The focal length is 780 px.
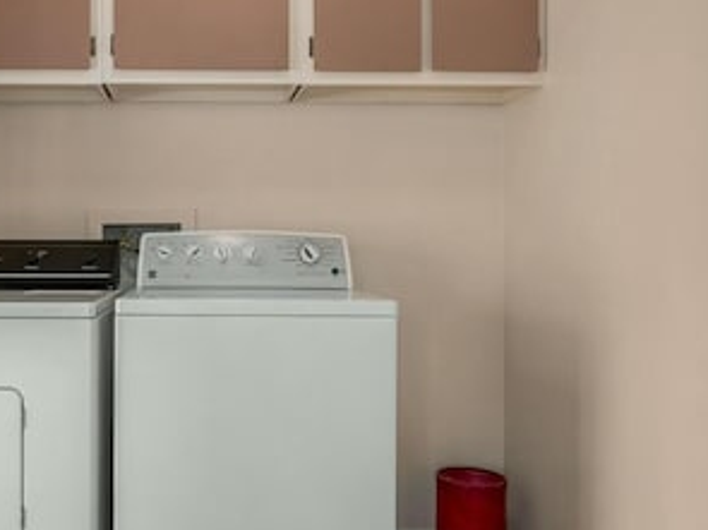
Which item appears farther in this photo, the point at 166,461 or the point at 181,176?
the point at 181,176

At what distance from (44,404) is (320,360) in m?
0.66

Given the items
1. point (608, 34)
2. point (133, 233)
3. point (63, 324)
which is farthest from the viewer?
point (133, 233)

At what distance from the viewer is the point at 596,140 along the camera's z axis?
225 cm

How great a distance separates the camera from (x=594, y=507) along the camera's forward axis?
2258 millimetres

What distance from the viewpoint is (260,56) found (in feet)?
7.63

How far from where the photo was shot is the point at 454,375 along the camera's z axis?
289cm

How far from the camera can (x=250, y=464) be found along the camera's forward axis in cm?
184

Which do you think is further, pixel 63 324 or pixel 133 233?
pixel 133 233

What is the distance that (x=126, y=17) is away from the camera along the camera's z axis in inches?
88.2

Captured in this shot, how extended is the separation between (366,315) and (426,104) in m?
1.19

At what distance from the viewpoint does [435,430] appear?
9.44 feet

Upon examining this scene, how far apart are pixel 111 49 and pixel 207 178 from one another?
0.61 metres

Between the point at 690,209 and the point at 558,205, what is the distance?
0.65 m

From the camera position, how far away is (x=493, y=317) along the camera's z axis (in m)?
2.91

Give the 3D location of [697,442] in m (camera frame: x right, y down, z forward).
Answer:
(0.70, 0.37, 1.83)

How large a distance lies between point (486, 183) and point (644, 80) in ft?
3.06

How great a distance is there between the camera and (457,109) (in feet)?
9.44

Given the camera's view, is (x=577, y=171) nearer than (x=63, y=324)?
No

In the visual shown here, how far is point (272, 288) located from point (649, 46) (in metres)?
1.10

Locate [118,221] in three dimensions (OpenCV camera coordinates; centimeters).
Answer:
(-82, -15, 263)

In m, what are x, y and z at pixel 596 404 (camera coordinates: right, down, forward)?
(0.62, 0.37, 2.25)

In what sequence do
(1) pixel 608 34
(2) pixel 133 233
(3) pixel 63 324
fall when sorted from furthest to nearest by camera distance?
1. (2) pixel 133 233
2. (1) pixel 608 34
3. (3) pixel 63 324
